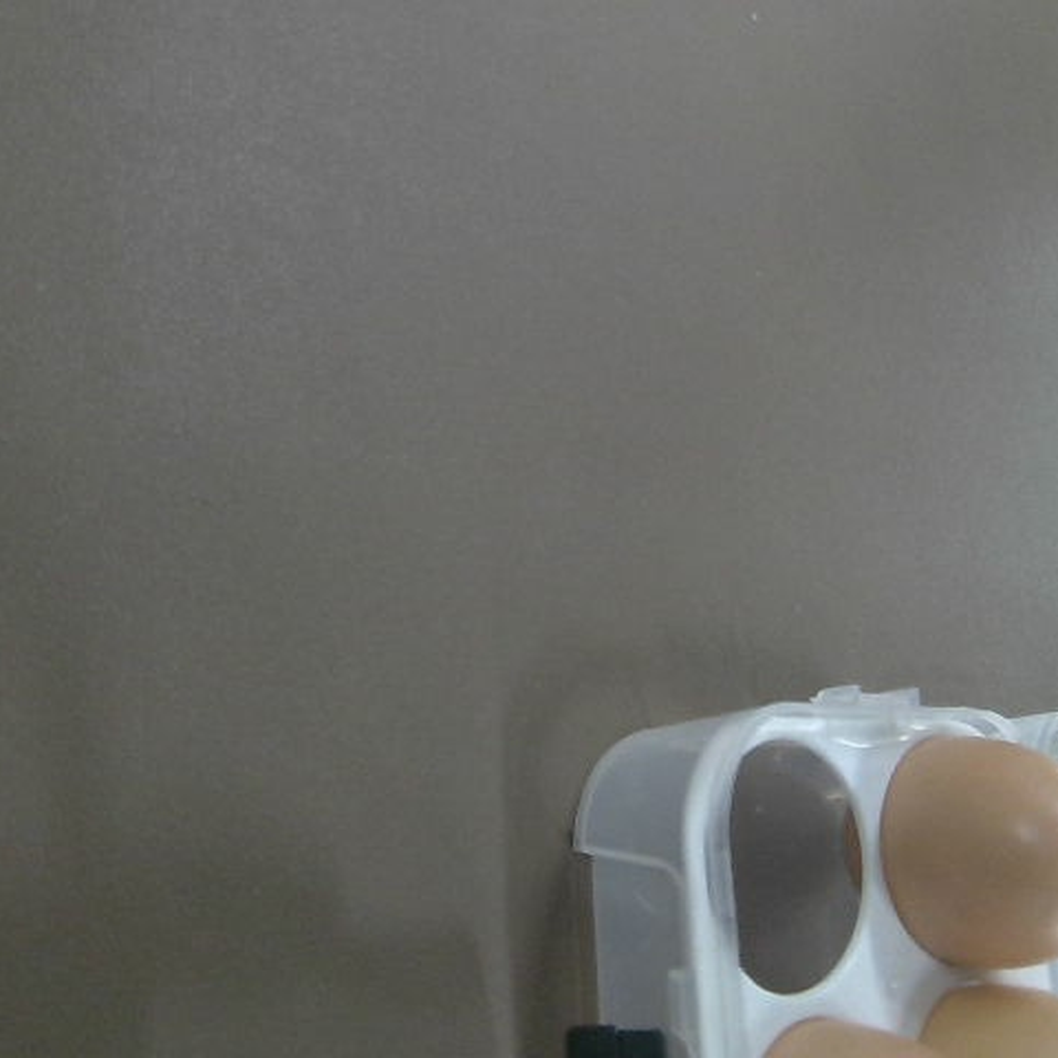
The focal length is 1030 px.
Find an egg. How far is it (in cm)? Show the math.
Position in the image: (1001, 849)
Edges: (1001, 741), (1001, 966)
Size in pixels = 966 - 741 = 225 px
True size ≈ 4.0 cm
Distance = focal length × true size / size in pixels = 1030 × 4.0 / 225 = 18.3 cm
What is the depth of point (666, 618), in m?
0.216
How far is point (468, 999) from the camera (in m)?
0.169
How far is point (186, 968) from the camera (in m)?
0.144
